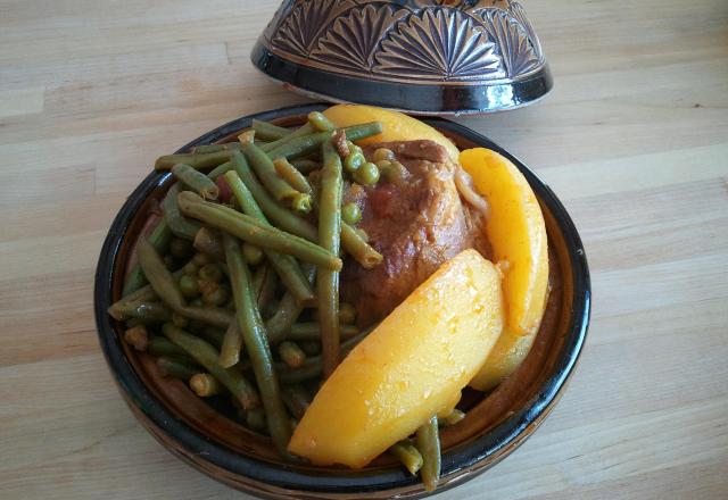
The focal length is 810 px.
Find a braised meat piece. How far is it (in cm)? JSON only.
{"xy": [407, 228], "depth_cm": 36.7}
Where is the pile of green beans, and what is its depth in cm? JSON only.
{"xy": [259, 276], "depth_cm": 36.3}
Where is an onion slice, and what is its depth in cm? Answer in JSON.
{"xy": [470, 192], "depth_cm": 38.9}
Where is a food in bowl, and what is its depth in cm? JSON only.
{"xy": [338, 283], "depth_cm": 35.7}
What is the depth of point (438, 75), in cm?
51.9
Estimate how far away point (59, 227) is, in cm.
49.6
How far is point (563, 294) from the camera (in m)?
0.389
